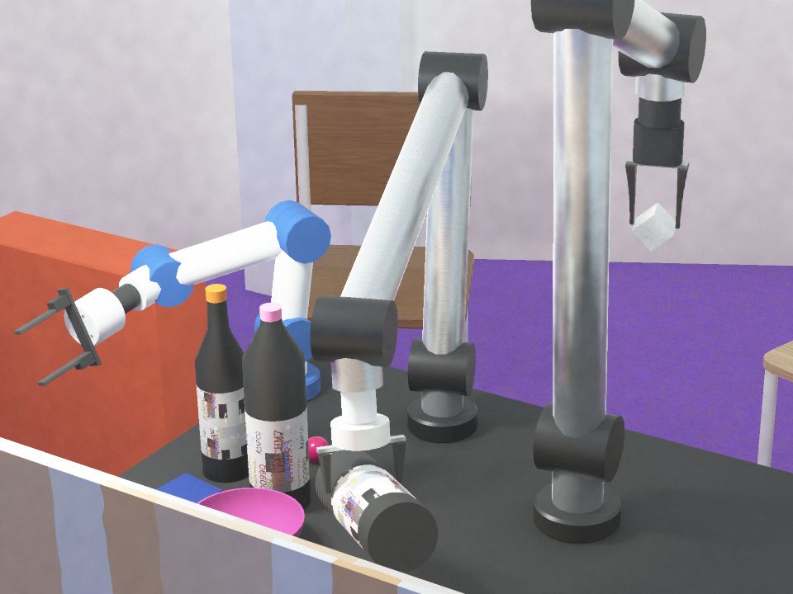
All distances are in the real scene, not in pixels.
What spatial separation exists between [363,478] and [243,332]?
265.0cm

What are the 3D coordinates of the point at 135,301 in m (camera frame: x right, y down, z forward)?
(-0.413, 0.007, 2.598)

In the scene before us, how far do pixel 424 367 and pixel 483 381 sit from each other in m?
1.84

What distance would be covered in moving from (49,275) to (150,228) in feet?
5.42

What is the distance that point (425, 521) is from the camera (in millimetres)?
1940

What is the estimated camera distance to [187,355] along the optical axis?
3514 millimetres

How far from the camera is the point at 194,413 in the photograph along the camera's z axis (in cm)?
358.0

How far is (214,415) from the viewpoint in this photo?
2.40m

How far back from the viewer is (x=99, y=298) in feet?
8.33

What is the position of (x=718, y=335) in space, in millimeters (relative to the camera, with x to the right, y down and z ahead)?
(897, 107, 4570)

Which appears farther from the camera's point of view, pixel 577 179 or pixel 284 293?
pixel 284 293

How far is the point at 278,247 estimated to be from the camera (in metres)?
2.60

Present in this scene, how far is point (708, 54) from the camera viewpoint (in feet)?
15.66

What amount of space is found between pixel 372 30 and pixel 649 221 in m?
2.17

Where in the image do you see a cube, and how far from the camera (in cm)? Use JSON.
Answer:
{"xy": [654, 227], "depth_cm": 245.2}

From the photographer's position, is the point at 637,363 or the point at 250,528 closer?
the point at 250,528

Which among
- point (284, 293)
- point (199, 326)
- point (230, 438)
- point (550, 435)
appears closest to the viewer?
point (550, 435)

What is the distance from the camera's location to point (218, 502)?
2317 mm
